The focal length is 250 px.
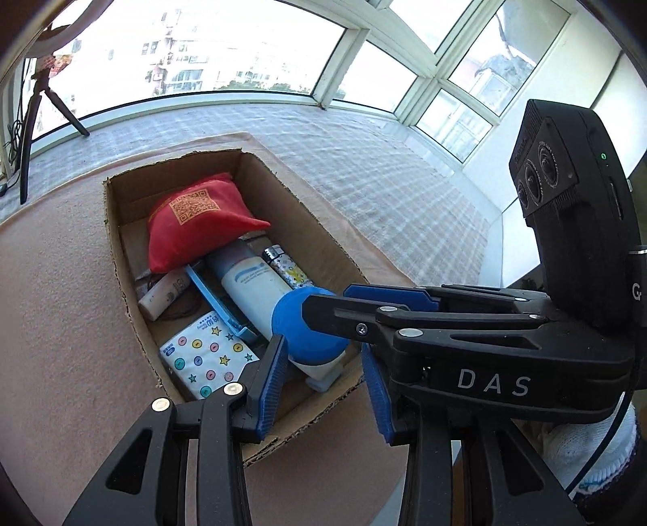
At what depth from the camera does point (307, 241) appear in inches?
9.38

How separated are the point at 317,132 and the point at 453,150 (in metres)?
1.020

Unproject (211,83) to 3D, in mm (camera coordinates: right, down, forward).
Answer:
(-275, -468, 422)

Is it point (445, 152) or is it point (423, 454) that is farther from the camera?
point (445, 152)

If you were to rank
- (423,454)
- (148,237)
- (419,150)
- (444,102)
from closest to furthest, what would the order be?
(423,454), (148,237), (419,150), (444,102)

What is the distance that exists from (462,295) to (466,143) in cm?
140.1

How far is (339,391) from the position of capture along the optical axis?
15.2 cm

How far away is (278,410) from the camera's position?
0.569 feet

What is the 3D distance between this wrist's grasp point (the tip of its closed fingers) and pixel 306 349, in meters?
0.011

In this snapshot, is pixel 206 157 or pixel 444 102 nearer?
pixel 206 157

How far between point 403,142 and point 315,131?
0.504 metres

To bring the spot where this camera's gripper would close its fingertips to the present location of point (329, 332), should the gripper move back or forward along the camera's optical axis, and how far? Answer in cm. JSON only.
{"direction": "back", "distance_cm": 2.1}

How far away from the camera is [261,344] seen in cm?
18.4

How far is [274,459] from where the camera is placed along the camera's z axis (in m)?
0.152

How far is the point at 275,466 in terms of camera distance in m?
0.148

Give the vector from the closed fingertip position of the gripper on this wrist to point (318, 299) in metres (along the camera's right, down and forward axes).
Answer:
(-0.003, -0.024, -0.012)

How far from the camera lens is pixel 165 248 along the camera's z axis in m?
0.155

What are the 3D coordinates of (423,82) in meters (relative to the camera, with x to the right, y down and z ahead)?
(0.529, -1.040, 0.956)

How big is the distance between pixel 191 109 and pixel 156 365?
54.6 centimetres

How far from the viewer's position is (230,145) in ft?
1.189

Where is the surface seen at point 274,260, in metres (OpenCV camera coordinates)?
(-0.050, -0.015, 0.243)

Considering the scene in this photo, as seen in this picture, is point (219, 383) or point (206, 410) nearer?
point (206, 410)

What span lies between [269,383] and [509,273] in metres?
0.685

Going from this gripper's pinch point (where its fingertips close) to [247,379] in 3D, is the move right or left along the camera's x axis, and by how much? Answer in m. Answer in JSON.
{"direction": "left", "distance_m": 0.029}

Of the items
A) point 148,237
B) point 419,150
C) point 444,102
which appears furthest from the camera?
point 444,102

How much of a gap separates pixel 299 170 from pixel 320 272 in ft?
0.780

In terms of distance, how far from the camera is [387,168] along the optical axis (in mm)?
577
